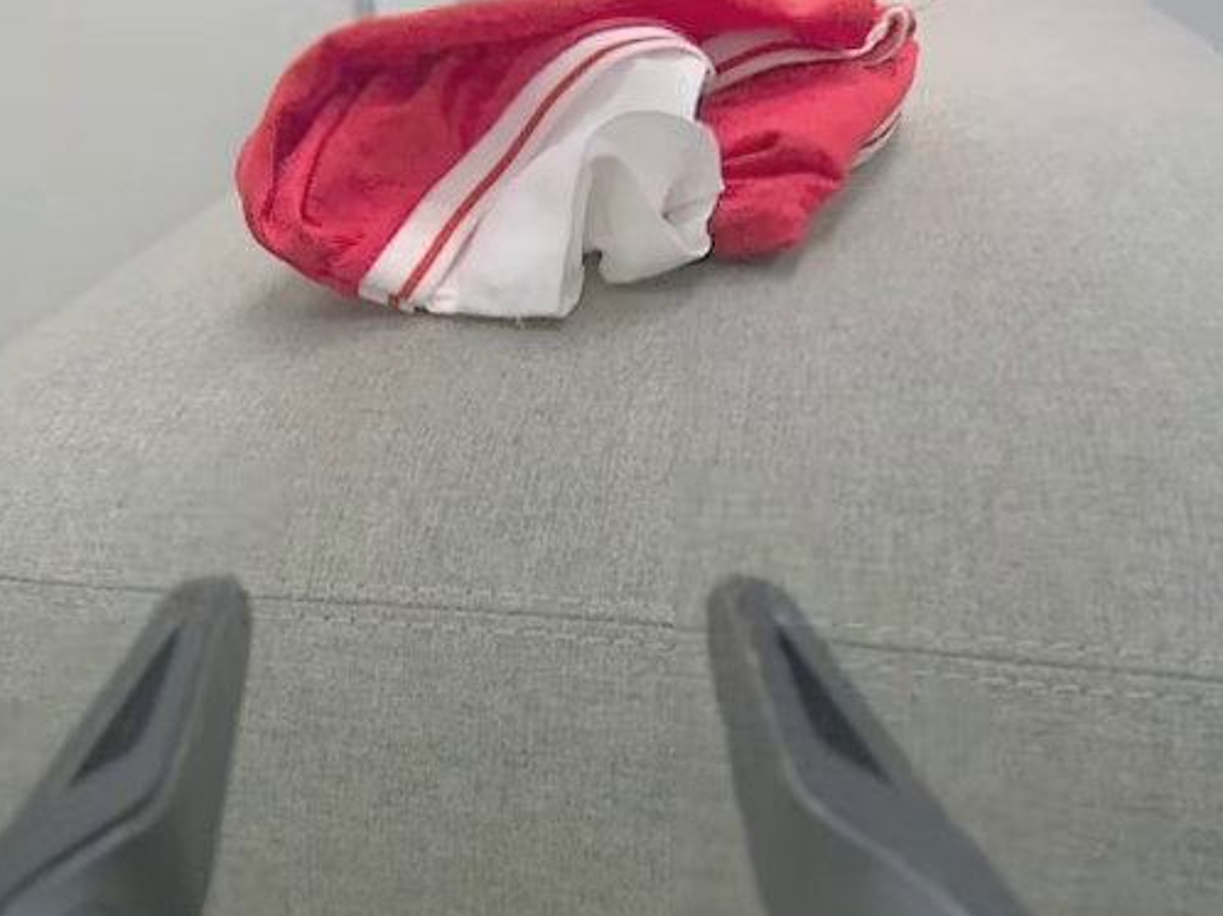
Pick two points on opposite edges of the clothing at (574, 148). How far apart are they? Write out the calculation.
Actual span: about 21.6 cm
Opposite edges: (242, 199), (903, 99)
Span in the image = sqrt((903 - 242)^2 + (199 - 99)^2) = 669 px
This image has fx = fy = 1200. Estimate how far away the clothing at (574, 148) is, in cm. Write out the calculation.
Depth = focal length * actual span / span in the image = 1200 * 21.6 / 669 = 38.7 cm
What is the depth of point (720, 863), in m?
0.254
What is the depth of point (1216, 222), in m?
0.356
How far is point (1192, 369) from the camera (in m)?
0.287
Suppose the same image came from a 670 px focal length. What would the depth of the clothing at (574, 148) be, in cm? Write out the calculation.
Depth = focal length * actual span / span in the image = 670 * 21.6 / 669 = 21.6 cm
